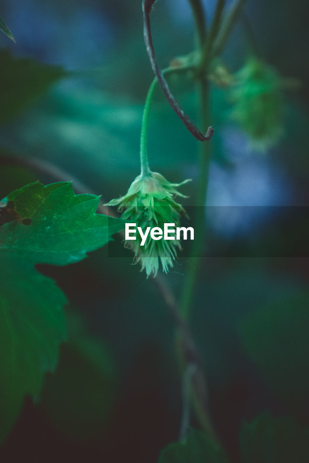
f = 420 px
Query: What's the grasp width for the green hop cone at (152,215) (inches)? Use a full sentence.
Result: Side to side, the width of the green hop cone at (152,215) is about 0.8 inches.
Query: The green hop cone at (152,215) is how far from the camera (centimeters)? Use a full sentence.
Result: Measured from the camera, the green hop cone at (152,215) is 11.1 centimeters away.
